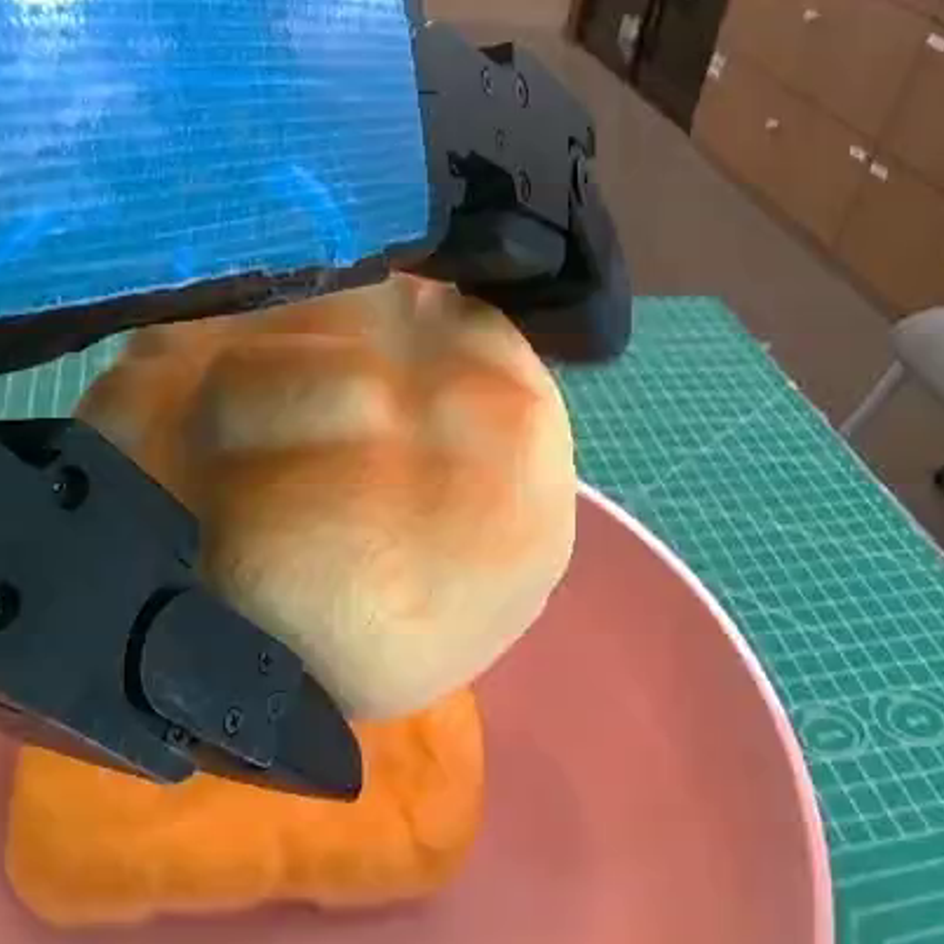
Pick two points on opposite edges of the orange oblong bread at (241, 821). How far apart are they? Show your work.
Real size: about 10.2 cm
Edges: (8, 854), (482, 788)
Apparent size = sqrt((482 - 8)^2 + (854 - 788)^2) = 479 px
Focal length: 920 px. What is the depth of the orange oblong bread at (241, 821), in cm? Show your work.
Distance from the camera = focal length * real size / apparent size = 920 * 10.2 / 479 = 19.6 cm
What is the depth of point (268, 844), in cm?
19.6
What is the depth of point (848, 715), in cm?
30.2
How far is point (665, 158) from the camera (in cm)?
233.6
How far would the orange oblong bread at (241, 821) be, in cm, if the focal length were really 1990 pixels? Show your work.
Distance from the camera = focal length * real size / apparent size = 1990 * 10.2 / 479 = 42.4 cm
